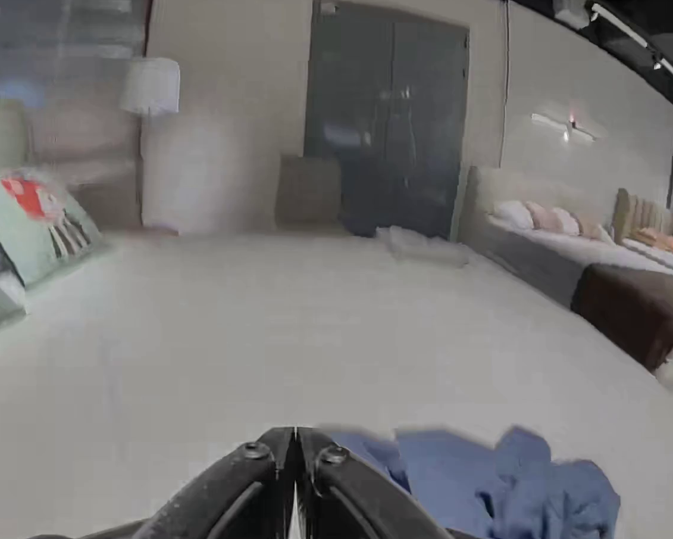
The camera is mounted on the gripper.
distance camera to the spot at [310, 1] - 2.29 m
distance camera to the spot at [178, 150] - 2.44 m
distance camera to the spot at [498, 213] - 2.80 m
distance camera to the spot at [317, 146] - 2.70 m
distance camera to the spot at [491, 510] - 0.26 m
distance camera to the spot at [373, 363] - 0.54 m
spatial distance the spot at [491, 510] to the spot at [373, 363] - 0.31 m
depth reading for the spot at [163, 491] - 0.26 m
